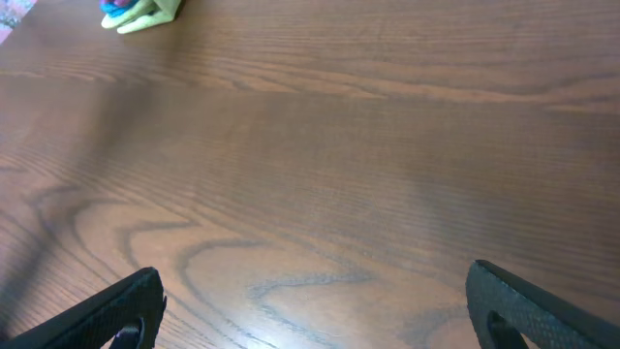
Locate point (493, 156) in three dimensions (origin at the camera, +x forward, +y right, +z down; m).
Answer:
(0.272, 0.162, -0.014)

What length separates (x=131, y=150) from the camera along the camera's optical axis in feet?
1.418

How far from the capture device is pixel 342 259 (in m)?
0.278

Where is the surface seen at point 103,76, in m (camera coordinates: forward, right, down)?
(0.539, -0.353, -0.168)

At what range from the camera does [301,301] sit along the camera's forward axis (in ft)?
0.900

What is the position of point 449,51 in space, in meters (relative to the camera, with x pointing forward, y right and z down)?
(0.331, 0.152, -0.128)

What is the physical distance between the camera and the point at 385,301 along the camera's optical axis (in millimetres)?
253

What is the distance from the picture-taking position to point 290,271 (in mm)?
289

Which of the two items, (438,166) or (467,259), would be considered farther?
(438,166)

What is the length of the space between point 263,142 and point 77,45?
0.529 meters

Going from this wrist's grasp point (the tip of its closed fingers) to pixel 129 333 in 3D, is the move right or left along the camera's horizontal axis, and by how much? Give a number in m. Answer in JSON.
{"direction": "left", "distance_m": 0.047}

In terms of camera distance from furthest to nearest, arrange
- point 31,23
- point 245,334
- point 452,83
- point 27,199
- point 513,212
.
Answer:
1. point 31,23
2. point 27,199
3. point 452,83
4. point 245,334
5. point 513,212

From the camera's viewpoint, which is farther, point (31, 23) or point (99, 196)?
point (31, 23)

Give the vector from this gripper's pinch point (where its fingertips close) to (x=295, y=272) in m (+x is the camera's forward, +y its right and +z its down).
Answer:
(0.192, -0.010, 0.056)

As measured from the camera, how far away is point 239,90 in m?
0.412

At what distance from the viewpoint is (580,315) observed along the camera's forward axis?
2.40 inches

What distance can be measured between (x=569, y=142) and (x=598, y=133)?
22mm

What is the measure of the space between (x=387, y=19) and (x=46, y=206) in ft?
1.725

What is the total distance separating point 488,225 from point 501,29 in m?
0.211

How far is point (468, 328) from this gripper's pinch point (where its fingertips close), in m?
0.194

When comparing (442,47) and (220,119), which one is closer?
(442,47)

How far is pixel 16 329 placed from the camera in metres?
0.367

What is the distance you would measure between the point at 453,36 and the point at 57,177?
22.25 inches

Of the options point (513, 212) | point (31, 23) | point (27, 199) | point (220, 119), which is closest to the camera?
point (513, 212)

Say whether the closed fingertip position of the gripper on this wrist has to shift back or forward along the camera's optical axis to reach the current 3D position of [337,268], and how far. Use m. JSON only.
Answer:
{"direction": "forward", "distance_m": 0.181}

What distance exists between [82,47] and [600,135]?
79.5 centimetres

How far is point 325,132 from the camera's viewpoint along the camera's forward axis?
341 mm
